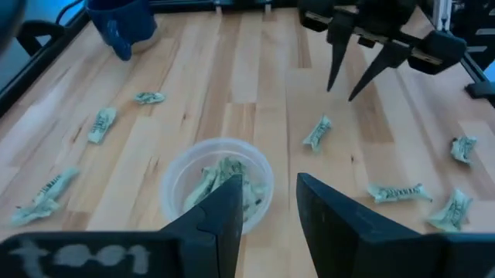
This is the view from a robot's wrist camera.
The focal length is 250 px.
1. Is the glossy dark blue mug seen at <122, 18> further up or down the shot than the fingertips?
The glossy dark blue mug seen at <122, 18> is further up in the shot.
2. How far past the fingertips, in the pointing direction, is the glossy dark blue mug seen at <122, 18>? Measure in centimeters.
Still 36.7 cm.
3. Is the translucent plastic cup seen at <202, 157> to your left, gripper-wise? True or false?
True.
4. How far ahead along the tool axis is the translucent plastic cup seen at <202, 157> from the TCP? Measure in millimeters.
I'd say 151 mm.
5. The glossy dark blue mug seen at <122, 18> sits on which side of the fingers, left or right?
Going by the photo, left.
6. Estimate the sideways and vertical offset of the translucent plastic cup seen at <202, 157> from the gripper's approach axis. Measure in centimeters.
Move the gripper 6.1 cm left and 5.2 cm down.
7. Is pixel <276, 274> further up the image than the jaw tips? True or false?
False.
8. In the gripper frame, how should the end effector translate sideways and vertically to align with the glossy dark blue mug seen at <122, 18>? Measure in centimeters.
To center the glossy dark blue mug seen at <122, 18> on the tool axis, the gripper moves 22.6 cm left and 10.8 cm up.
